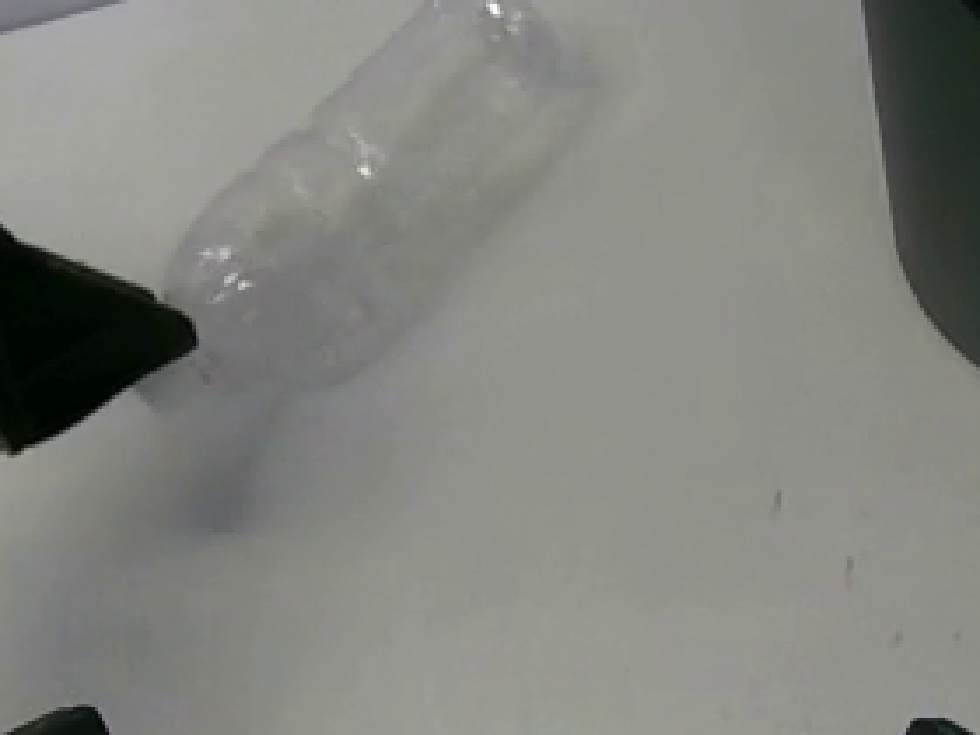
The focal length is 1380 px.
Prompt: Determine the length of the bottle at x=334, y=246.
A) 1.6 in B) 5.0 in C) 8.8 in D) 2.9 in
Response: C

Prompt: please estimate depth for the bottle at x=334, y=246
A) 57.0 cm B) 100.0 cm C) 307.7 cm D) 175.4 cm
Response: A

